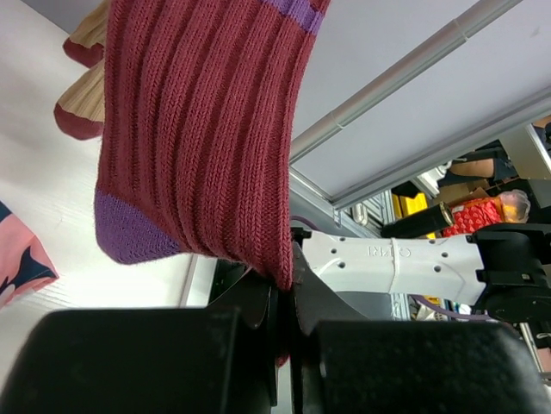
Input: Would you say the spot at (385, 40) sits under 1000 mm away from the camera? (yes/no)
Output: Yes.
Input: Would you say the spot at (307, 211) sits under 1000 mm away from the camera? (yes/no)
Output: Yes.
Input: Would you say the spot at (310, 157) sits under 1000 mm away from the camera? (yes/no)
Output: Yes.
Input: Would you say the spot at (409, 233) sits under 2000 mm away from the camera? (yes/no)
Output: Yes.
